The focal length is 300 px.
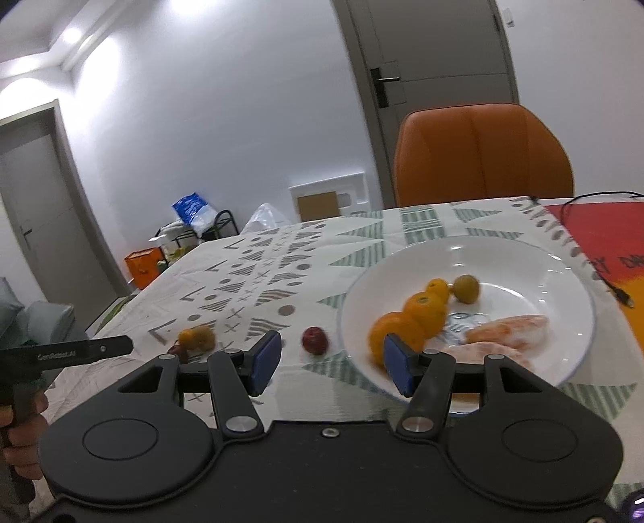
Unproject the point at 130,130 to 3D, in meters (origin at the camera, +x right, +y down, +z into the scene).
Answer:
(-1.557, -1.046, 1.774)

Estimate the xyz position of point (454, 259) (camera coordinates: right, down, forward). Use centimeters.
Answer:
(12.5, -0.6, 28.9)

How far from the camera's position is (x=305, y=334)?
0.851 ft

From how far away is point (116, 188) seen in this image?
6.771ft

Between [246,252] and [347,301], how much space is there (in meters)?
0.310

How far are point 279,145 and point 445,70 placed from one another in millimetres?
1051

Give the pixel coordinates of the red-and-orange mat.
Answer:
[604, 241]

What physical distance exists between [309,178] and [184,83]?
109.4 centimetres

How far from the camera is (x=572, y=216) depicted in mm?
350

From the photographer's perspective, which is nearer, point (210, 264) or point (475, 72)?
point (210, 264)

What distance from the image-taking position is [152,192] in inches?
79.44

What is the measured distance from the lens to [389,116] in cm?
147.2

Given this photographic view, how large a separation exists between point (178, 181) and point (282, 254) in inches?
74.27

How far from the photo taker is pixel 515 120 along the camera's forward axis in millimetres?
603

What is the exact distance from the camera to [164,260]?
6.895 feet

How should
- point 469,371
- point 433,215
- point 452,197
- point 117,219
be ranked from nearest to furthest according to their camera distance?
point 469,371, point 433,215, point 452,197, point 117,219

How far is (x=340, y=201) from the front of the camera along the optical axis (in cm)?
174.8

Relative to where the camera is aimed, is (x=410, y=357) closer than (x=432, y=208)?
Yes
